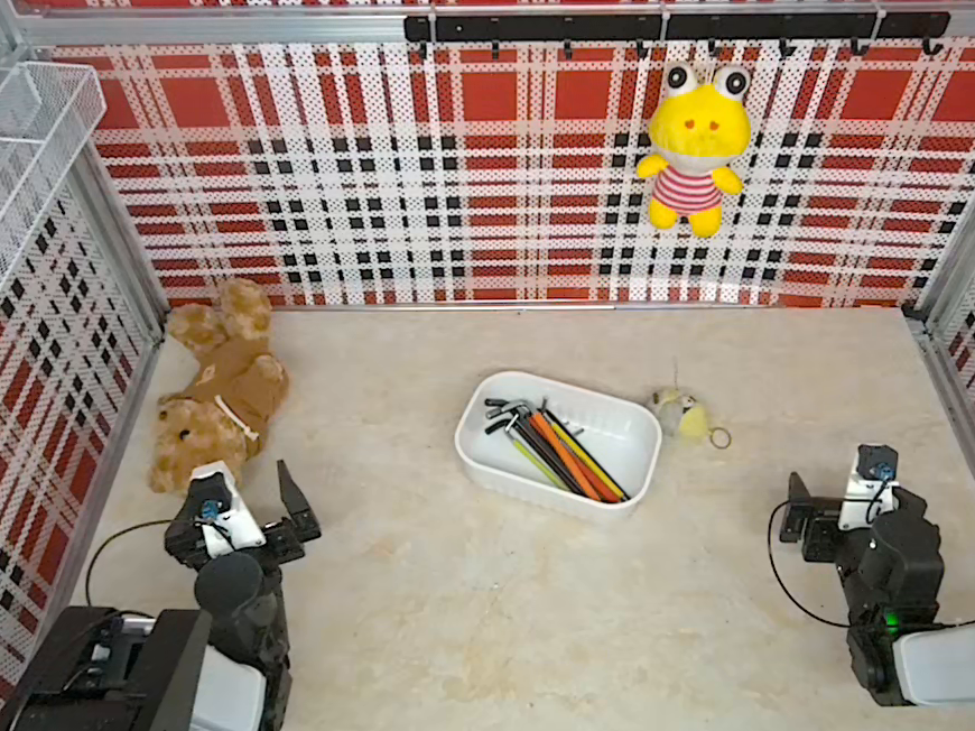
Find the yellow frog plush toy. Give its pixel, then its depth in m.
(698, 125), 0.930 m
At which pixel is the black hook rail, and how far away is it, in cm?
(640, 28), 90.0 cm
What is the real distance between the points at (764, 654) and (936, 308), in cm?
63.7
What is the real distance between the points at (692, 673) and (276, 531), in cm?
47.1
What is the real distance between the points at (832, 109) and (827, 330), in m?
0.340
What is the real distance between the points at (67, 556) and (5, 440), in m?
0.194
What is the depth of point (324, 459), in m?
1.081
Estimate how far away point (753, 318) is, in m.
1.276
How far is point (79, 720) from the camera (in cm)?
46.5
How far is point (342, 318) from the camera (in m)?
1.276
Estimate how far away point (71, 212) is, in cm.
107.0
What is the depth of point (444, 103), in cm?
102.1
